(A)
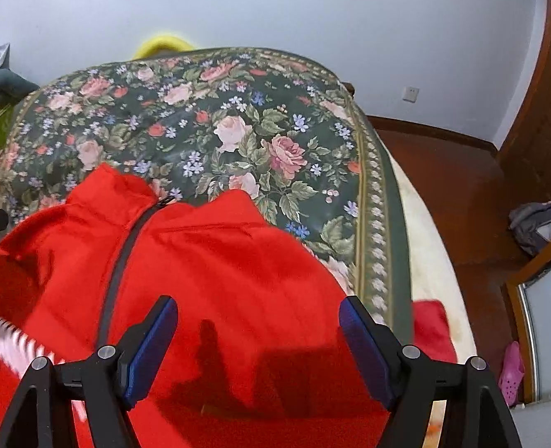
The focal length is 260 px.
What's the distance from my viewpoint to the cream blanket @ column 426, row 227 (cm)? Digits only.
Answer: 29.5
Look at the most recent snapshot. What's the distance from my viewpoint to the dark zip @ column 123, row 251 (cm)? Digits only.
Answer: 17.3
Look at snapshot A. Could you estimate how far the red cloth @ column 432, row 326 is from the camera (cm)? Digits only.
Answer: 21.6
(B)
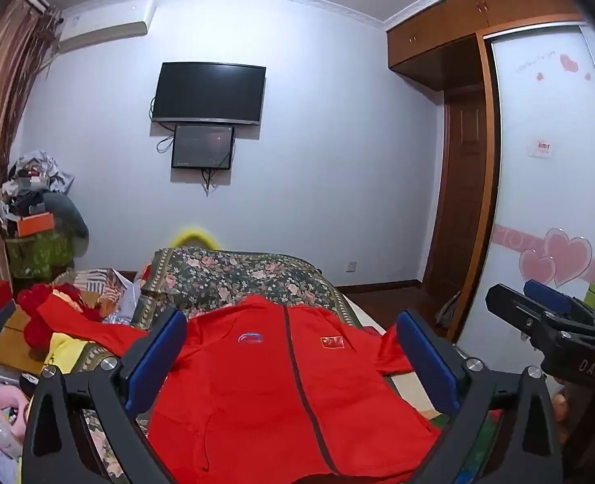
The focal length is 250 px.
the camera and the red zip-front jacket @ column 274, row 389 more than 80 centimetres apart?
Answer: No
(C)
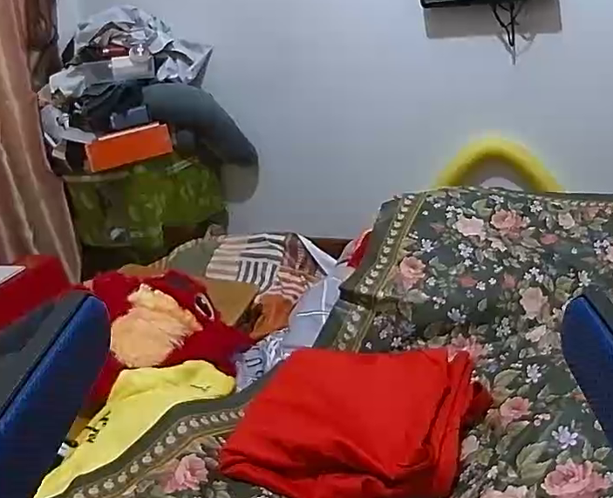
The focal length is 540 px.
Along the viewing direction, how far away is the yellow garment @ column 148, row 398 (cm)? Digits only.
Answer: 64.0
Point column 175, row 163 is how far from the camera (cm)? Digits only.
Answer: 169.8
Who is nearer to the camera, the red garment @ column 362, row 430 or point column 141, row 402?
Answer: red garment @ column 362, row 430
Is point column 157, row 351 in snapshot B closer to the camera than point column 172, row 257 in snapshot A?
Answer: Yes
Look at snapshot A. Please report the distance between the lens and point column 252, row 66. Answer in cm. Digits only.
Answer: 36.9
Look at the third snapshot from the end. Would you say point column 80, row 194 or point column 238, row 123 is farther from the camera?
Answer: point column 238, row 123
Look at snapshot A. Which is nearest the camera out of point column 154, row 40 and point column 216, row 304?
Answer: point column 216, row 304
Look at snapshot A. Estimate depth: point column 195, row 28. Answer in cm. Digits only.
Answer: 83.4
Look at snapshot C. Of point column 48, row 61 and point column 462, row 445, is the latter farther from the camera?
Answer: No
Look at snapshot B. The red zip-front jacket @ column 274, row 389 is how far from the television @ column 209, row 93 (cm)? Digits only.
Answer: 157.8
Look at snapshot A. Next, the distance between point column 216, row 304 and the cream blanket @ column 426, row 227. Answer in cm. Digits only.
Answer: 28.0
